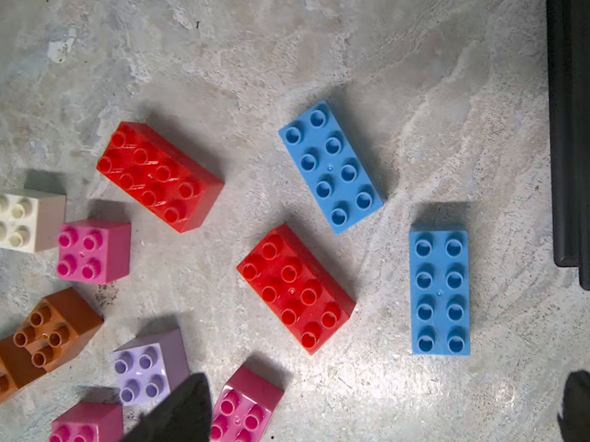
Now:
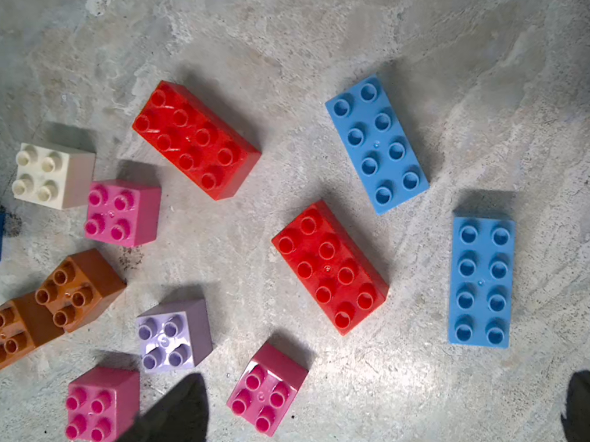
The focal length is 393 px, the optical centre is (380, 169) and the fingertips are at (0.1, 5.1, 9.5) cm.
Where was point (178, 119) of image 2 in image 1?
[139, 157]
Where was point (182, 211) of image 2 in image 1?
[153, 244]
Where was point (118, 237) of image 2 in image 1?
[89, 276]
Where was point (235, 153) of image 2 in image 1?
[195, 186]
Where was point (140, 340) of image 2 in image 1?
[118, 374]
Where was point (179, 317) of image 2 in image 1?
[153, 349]
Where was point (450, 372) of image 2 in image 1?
[420, 381]
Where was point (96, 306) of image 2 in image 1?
[74, 344]
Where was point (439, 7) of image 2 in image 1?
[383, 30]
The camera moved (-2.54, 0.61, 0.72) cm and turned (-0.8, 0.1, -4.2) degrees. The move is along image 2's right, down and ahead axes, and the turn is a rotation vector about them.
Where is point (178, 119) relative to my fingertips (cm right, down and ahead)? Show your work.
Match in image 1: (139, 157)
Lens distortion: small
With the camera's turn undone = (139, 157) rotated by (0.8, -0.1, 4.2) degrees = (140, 134)
Parallax in x = 140 - 178 = -38 px
Pixels from centre = 140 - 380 = -240 px
Depth = (focal length × move right - pixels from centre × move ahead) / parallax = (393 × (-2.54) - (-240) × 0.72) / (-38) = (-998.22 - (-172.8)) / (-38) = -825.42 / (-38) = 21.7 cm
Right of the camera ≈ -11.3 cm
Down from the camera ≈ -2.6 cm
From the fingertips = (right, down, depth) - fingertips = (-11.3, -2.6, 21.7) - (0.1, 5.1, 9.5) = (-11.4, -7.7, 12.2) cm
Between the fingers? no
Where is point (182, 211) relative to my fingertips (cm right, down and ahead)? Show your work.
Match in image 1: (153, 244)
Lens distortion: small
With the camera's turn undone = (153, 244) rotated by (0.8, -0.1, 4.2) degrees = (148, 222)
Parallax in x = 148 - 182 = -34 px
Pixels from centre = 148 - 380 = -232 px
Depth = (focal length × move right - pixels from centre × move ahead) / parallax = (393 × (-2.54) - (-232) × 0.72) / (-34) = (-998.22 - (-167.04)) / (-34) = -831.18 / (-34) = 24.4 cm
Right of the camera ≈ -12.4 cm
Down from the camera ≈ 2.4 cm
From the fingertips = (right, down, depth) - fingertips = (-12.4, 2.4, 24.4) - (0.1, 5.1, 9.5) = (-12.5, -2.7, 14.9) cm
Between the fingers? no
